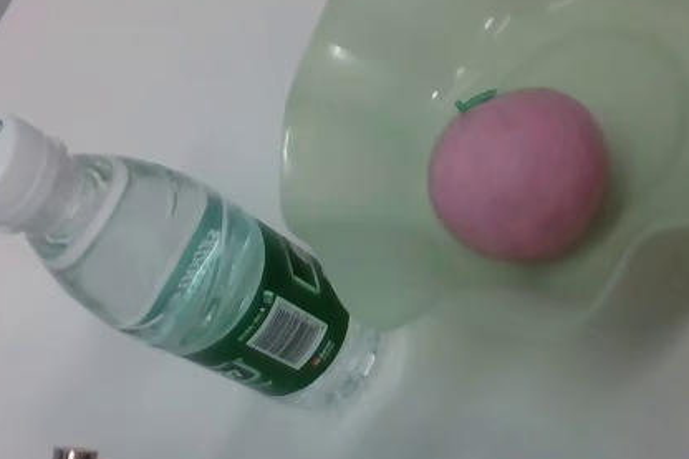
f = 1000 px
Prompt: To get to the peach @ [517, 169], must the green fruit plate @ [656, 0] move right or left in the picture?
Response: left

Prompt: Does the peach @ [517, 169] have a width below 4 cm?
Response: no

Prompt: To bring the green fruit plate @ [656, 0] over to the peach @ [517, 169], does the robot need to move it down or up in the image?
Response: down

